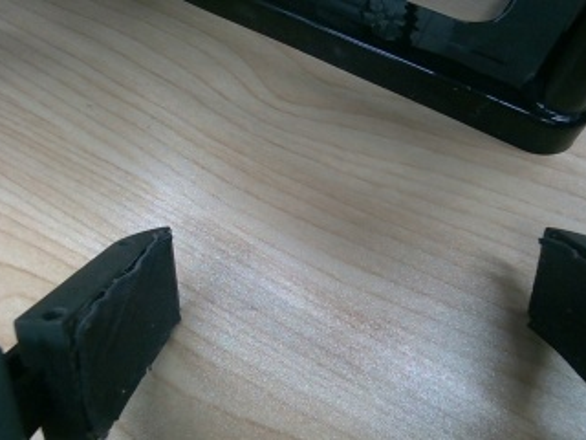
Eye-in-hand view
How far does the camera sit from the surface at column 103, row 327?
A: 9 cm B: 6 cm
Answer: B
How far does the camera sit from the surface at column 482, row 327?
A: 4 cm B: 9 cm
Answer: B
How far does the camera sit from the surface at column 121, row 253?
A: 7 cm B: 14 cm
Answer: A
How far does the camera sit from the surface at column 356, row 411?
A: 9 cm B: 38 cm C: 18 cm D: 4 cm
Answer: A
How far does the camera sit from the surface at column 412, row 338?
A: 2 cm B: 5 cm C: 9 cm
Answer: C
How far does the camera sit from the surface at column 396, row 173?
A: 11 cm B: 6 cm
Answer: A
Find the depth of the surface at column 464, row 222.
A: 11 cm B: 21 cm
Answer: A
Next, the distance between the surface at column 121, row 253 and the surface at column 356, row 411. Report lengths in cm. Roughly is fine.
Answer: 6 cm
